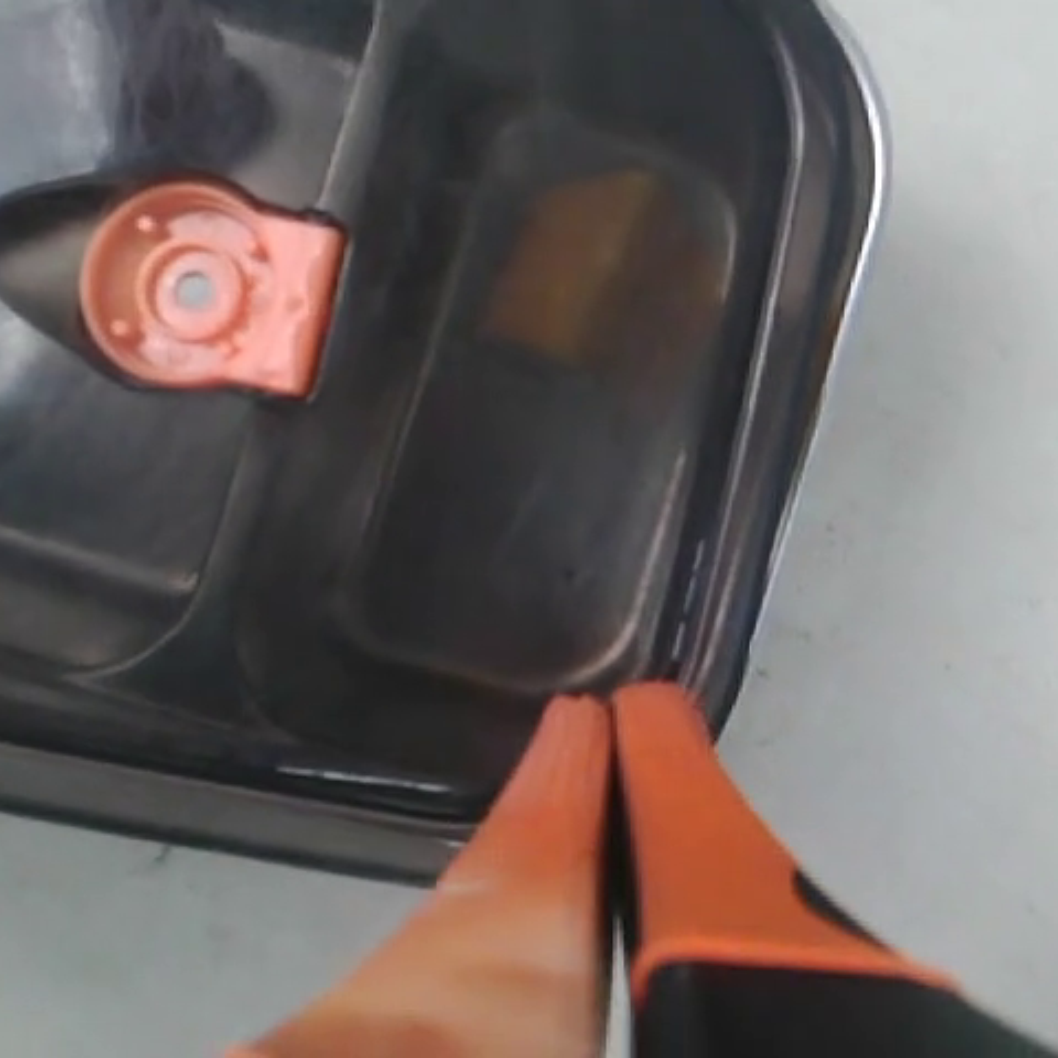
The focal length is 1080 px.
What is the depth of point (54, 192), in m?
0.167
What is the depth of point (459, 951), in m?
0.071
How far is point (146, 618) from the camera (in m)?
0.223
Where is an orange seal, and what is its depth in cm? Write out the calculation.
Position in the image: (203, 285)
Edge pixels: (83, 262), (326, 316)
Span in the image = sqrt((326 - 83)^2 + (316 - 262)^2) = 249 px
Real span ≈ 3.7 cm
Depth = focal length * real span / span in the image = 1080 * 3.7 / 249 = 16.0 cm
